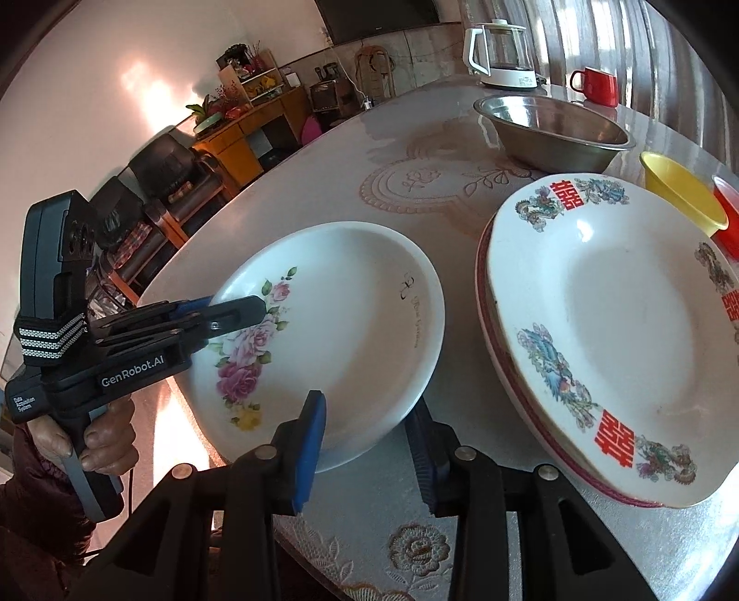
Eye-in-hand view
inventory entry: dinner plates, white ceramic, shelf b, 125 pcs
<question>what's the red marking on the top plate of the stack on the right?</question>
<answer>it has red chinese double happiness characters printed near the rim.</answer>
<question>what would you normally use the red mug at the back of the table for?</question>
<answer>drinking hot drinks</answer>
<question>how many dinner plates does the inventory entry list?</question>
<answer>the entry lists 125 pcs of dinner plates.</answer>
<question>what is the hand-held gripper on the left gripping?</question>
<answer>a white dish with a floral print</answer>
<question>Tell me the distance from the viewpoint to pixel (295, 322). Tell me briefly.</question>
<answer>17 centimeters or so.</answer>
